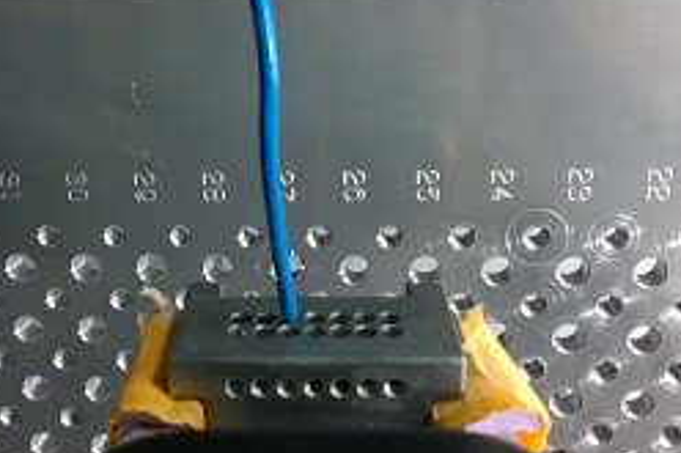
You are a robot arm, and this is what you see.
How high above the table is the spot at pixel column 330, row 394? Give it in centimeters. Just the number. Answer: 11.6
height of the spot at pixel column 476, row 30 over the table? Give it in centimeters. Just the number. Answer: 0.0
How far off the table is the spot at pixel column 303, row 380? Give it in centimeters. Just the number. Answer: 11.5
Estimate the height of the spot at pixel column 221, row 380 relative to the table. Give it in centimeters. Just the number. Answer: 11.6
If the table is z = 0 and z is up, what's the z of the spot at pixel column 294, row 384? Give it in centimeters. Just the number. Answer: 11.6
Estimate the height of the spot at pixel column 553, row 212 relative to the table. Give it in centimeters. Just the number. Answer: 0.0
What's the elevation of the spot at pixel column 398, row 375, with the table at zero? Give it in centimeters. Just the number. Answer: 11.5
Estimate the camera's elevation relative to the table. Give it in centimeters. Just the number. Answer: 22.1
